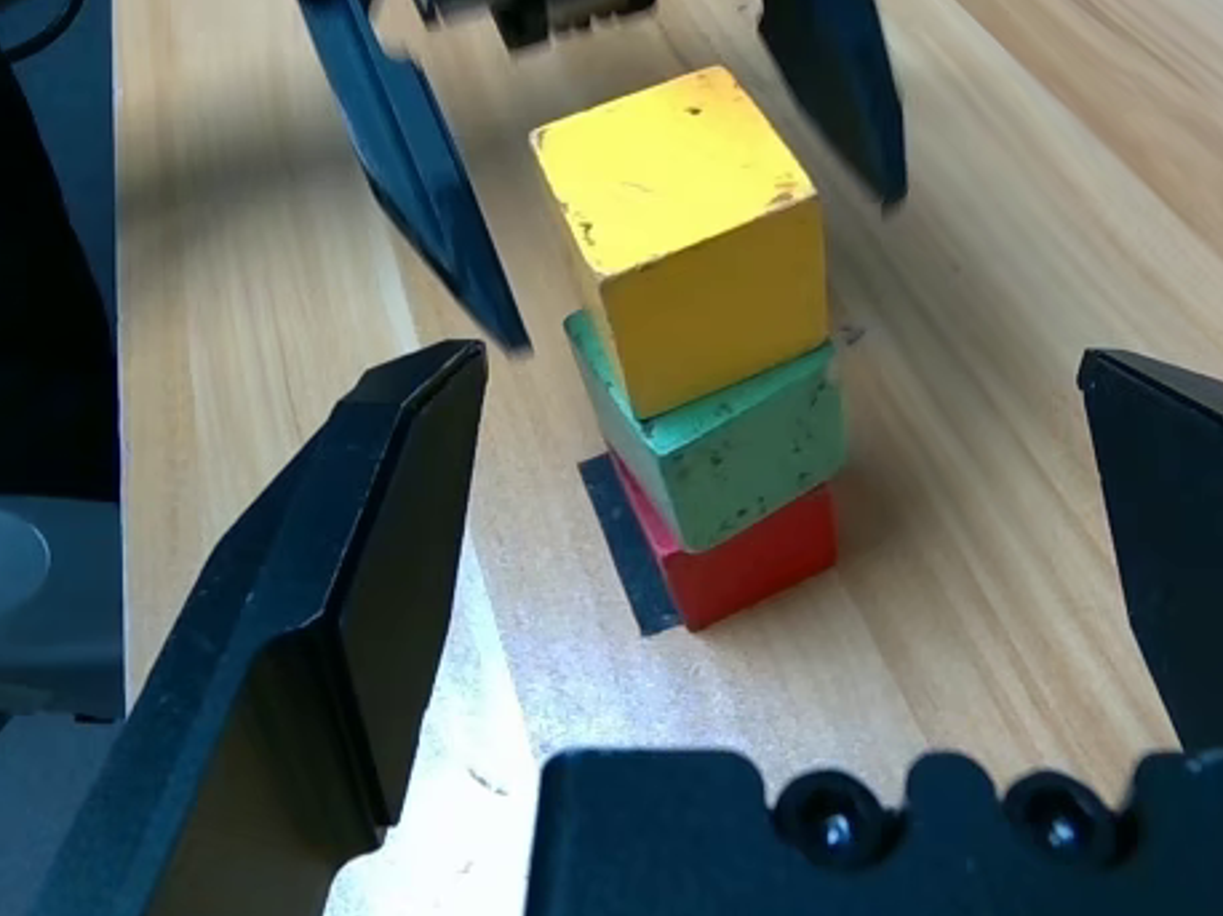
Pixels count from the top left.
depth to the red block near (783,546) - 23.1 cm
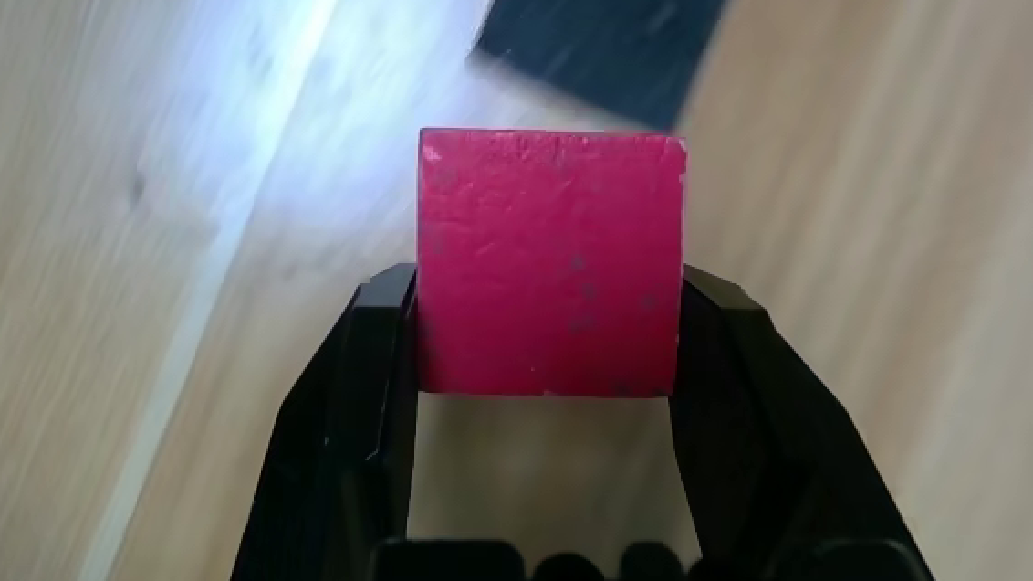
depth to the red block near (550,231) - 10.9 cm
